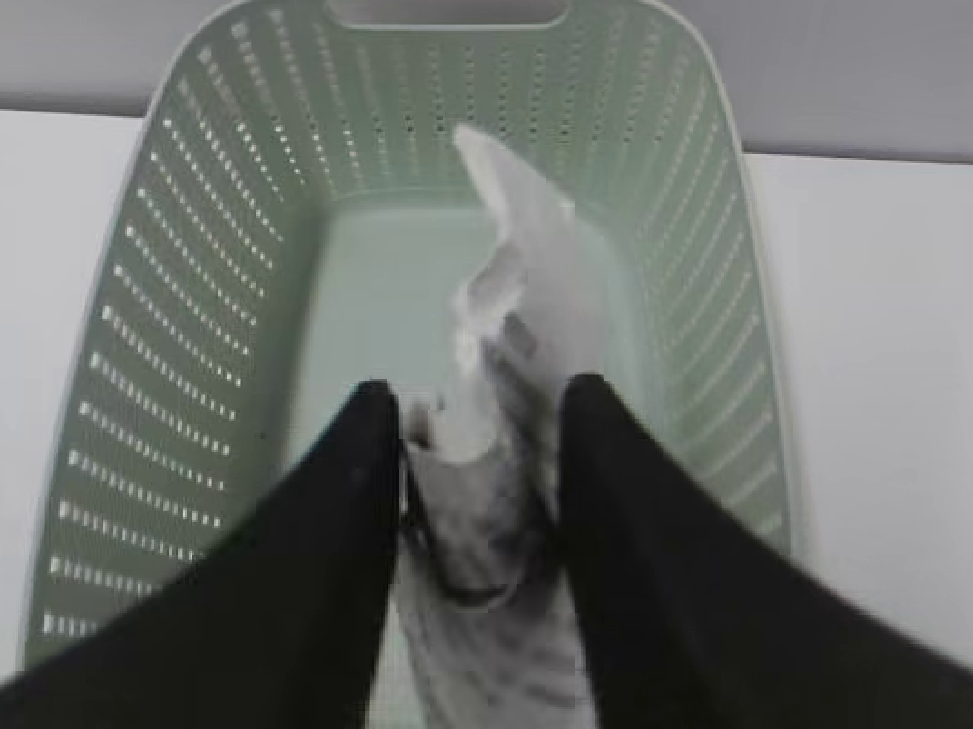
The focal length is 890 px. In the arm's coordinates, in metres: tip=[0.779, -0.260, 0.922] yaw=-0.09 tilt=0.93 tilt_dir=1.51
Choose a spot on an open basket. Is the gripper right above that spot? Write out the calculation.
Open basket: at (198, 184)
Spot straight below the gripper: (497, 602)
Offset right in the picture ≈ -0.078 m
Offset up in the picture ≈ 0.101 m
Picture right, in the arm's axes = (cos(yaw), sin(yaw)) = (cos(-0.09), sin(-0.09)) = (0.996, -0.090)
Picture up, in the arm's axes = (-sin(yaw), cos(yaw)) = (0.090, 0.996)
Move = offset right × picture right + offset up × picture up = -0.078 × (0.996, -0.090) + 0.101 × (0.090, 0.996) = (-0.069, 0.108) m
Target = tip + move = (0.779, -0.260) + (-0.069, 0.108) = (0.710, -0.152) m
Length of the move = √((-0.069)² + 0.108²) = 0.128 m
Lined up (within 0.02 m)? 0.128 ≥ 0.02, so no
